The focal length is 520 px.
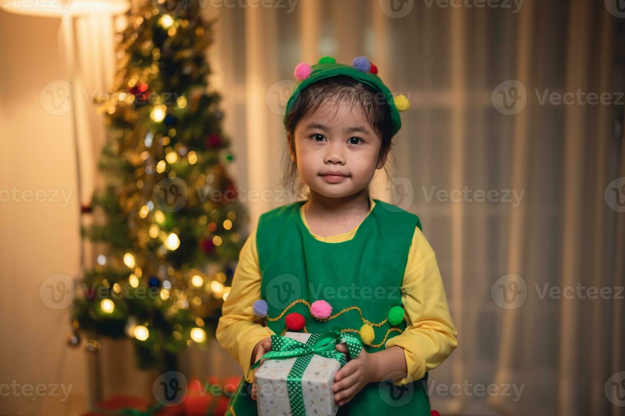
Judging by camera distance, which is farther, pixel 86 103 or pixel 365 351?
pixel 86 103

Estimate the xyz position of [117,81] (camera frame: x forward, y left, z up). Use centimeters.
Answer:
(243, 90, 59)

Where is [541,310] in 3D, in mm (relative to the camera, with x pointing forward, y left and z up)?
(2736, -1192, -533)

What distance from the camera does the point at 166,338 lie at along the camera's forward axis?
241cm

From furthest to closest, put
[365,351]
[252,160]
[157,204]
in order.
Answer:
[252,160] > [157,204] > [365,351]

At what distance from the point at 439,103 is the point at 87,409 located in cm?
252

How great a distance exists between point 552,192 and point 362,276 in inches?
70.4

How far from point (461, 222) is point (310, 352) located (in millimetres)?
1862

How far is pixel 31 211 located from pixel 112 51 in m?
0.96

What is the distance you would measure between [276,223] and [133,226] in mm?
1269

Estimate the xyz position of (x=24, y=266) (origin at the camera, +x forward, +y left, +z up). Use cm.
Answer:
(283, 155, -32)

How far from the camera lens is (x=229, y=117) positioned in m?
2.90

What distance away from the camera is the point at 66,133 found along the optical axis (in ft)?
9.12

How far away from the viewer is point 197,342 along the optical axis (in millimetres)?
2406

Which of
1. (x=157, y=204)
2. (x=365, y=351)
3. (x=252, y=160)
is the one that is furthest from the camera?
(x=252, y=160)

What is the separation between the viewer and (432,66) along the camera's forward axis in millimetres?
2758

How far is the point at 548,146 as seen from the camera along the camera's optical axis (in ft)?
8.75

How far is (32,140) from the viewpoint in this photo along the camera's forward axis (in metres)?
2.78

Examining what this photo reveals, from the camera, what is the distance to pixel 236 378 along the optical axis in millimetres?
2818

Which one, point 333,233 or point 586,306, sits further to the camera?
point 586,306

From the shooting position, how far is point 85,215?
2.86 metres

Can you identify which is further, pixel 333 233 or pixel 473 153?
pixel 473 153

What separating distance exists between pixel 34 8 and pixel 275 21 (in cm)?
124
